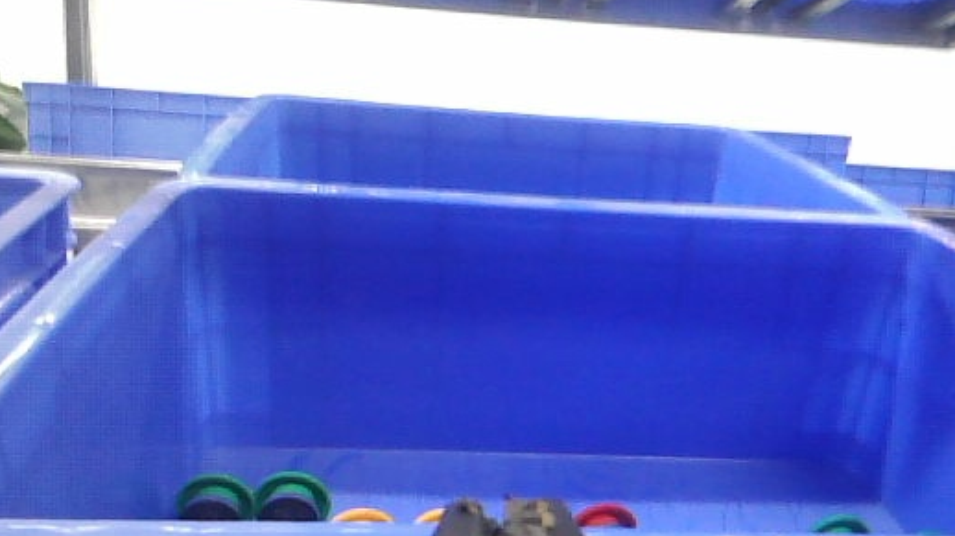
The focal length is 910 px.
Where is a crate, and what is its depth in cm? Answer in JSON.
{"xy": [290, 139], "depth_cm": 75.9}
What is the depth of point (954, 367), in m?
0.480
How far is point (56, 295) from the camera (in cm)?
31.6
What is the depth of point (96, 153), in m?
1.390
